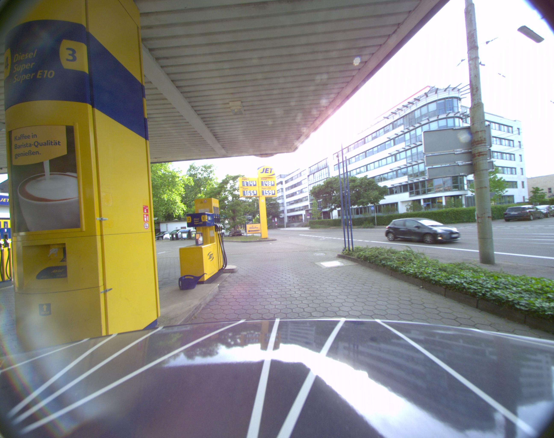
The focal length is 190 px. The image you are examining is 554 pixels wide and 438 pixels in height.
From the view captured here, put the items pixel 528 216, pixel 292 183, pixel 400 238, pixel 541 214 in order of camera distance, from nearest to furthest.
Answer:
pixel 400 238 → pixel 528 216 → pixel 541 214 → pixel 292 183

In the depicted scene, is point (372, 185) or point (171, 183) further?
point (171, 183)

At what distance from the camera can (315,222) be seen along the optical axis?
4955 centimetres

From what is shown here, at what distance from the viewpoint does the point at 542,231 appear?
525 inches

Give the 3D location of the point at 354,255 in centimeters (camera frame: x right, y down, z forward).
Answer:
(304, 137, 777)

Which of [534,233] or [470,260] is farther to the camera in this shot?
[534,233]

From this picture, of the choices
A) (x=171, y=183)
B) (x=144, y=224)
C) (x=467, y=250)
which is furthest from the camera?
(x=171, y=183)

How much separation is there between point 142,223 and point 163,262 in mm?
9249

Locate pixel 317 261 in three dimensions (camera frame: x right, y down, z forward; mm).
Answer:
(1688, 1753, 8428)

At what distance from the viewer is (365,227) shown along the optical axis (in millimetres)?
30165

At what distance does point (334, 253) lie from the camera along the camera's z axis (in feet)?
34.0

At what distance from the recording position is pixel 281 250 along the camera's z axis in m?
12.7

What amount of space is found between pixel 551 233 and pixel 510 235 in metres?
1.88

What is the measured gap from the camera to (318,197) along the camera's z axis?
3987 cm

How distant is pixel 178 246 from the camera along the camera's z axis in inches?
759

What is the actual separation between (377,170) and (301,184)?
126 ft

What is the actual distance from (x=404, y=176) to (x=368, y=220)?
1122cm

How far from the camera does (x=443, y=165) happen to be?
6251mm

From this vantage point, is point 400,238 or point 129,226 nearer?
point 129,226

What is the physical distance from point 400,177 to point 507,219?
57.1 feet

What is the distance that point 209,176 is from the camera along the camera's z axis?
59492 mm

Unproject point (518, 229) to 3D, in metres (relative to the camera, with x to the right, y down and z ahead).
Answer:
(18.67, 0.67, 15.09)

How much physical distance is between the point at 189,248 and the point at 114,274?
16.1m
